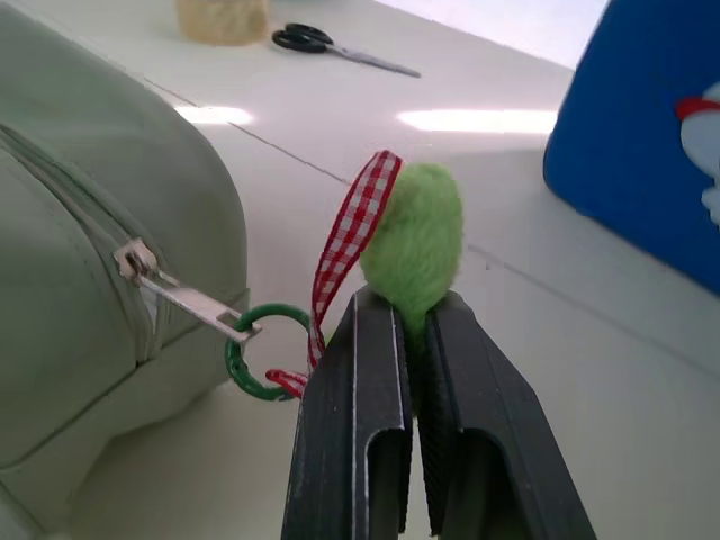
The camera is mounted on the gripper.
distant one of the point at <275, 28>, the point at <25, 290>: point at <275, 28>
distant one of the point at <356, 367>, the point at <43, 289>: point at <43, 289>
distant one of the point at <448, 343>, the point at <59, 320>: point at <59, 320>
point-to-point distance the red-and-white gingham ribbon at <358, 219>–the point at <448, 343> (inches): 1.1
